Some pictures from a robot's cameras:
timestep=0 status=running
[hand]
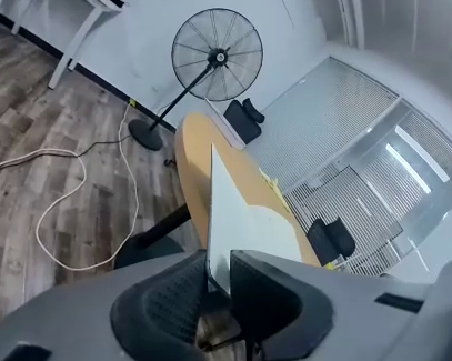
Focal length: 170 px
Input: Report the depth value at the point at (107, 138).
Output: roughly 3.5 feet
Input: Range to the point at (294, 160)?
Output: roughly 5.5 feet
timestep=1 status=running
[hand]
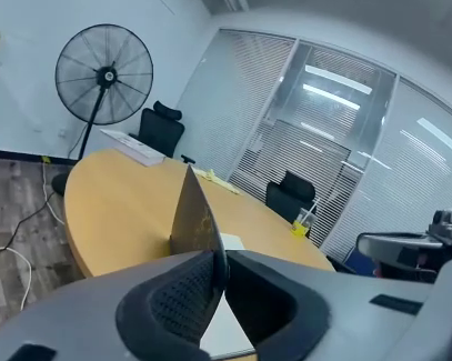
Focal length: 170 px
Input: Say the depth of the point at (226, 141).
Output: roughly 5.5 feet
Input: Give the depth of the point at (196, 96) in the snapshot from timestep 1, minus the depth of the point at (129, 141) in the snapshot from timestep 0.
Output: 1.9 feet
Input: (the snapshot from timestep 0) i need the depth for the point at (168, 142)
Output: roughly 6.0 feet
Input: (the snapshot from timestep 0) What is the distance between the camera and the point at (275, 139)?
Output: roughly 6.1 feet
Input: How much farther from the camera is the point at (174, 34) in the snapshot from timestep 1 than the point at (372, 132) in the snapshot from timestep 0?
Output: 0.7 feet
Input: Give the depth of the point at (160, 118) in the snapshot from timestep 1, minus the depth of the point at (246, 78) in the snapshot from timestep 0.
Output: 1.2 feet
